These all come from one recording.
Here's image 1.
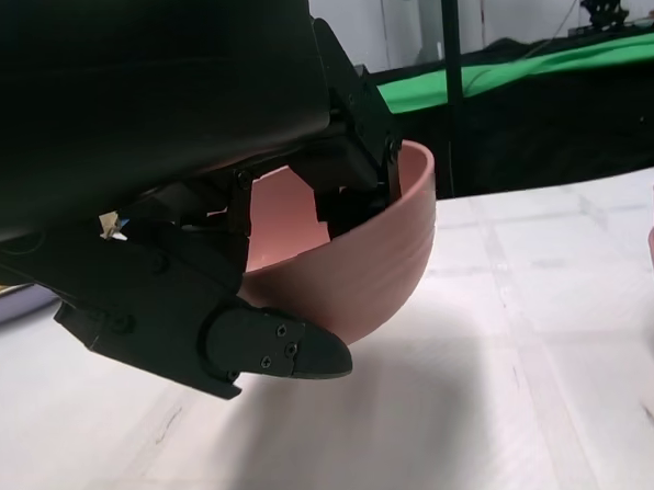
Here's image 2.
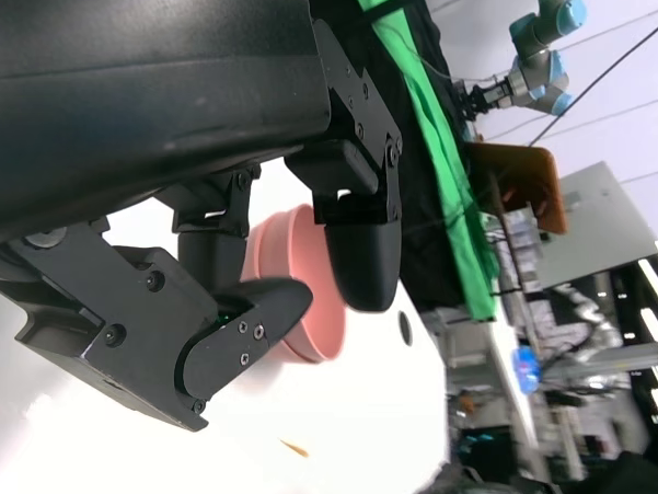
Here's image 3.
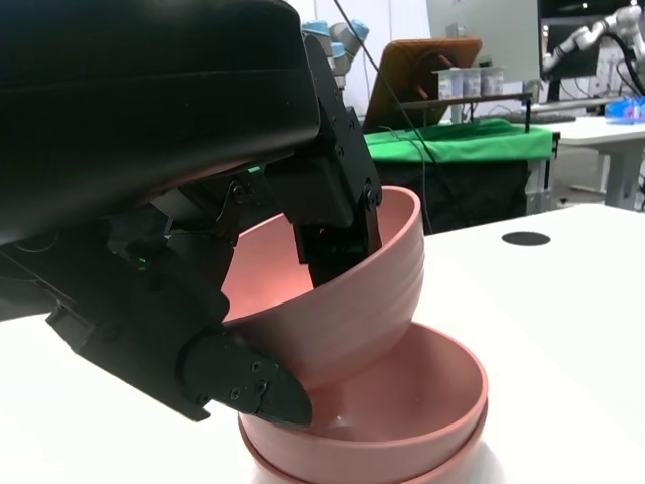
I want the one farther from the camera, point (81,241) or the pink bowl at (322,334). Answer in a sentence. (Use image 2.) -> My answer is the pink bowl at (322,334).
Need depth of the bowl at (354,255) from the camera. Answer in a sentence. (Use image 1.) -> That's 12.4 centimeters.
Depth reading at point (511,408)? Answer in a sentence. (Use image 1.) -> I'd say 18.2 centimeters.
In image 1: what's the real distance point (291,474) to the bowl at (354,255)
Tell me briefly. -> About 10.5 centimeters, straight-line.
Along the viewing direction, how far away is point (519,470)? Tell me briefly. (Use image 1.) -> About 15.5 centimeters from the camera.
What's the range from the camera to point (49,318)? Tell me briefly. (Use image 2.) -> Roughly 8.3 centimeters from the viewpoint.
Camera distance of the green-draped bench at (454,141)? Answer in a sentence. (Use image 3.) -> The camera is 92.2 centimeters from the green-draped bench at (454,141).
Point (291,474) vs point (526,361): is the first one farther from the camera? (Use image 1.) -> No
